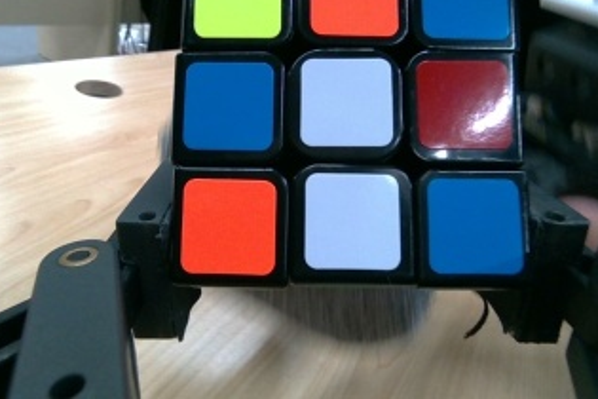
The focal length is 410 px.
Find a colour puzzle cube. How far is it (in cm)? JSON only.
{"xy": [352, 185], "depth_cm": 7.3}
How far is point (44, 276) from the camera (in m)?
0.066
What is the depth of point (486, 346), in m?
0.275
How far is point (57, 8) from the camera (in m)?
1.594
